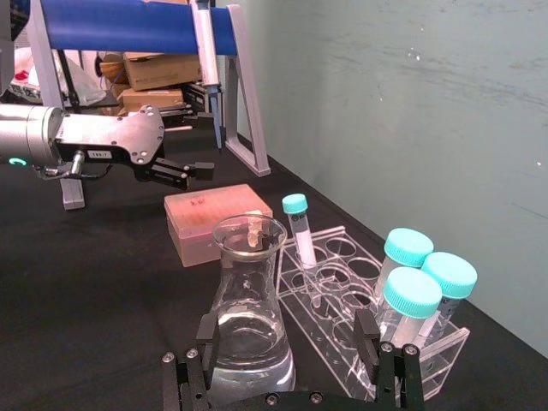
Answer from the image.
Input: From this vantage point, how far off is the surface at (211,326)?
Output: about 147 millimetres
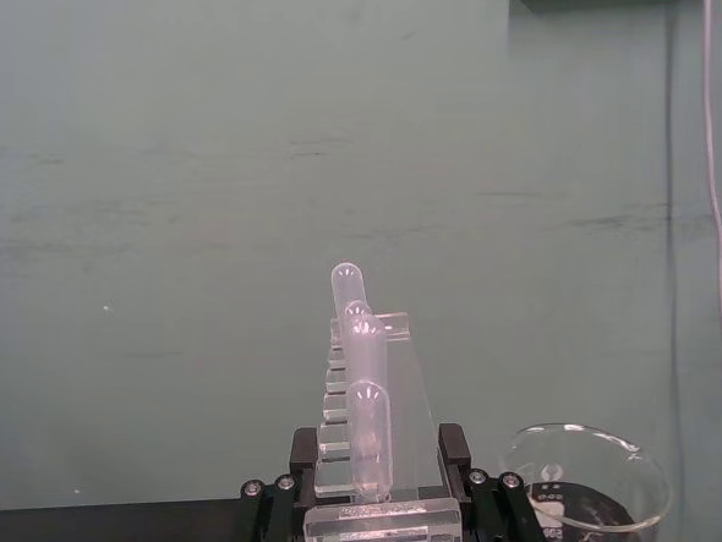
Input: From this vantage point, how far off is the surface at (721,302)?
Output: about 763 millimetres
